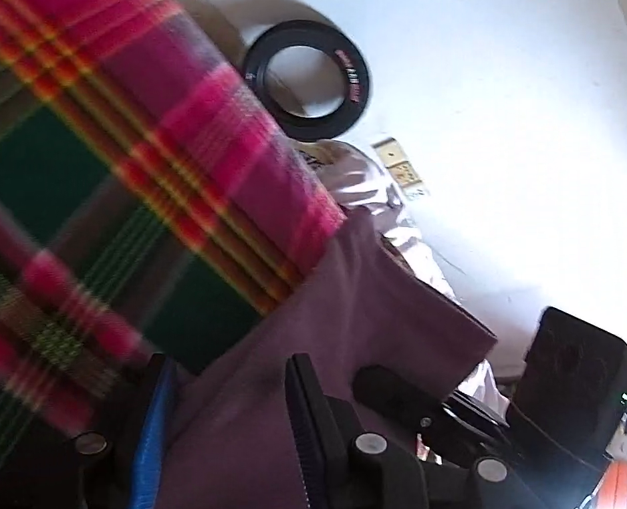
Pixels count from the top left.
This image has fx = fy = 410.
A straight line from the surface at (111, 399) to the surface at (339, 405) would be 63 mm long.
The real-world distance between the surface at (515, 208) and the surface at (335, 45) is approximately 825 mm.
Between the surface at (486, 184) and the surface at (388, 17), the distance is 641 mm.
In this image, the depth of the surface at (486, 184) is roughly 1326 mm.
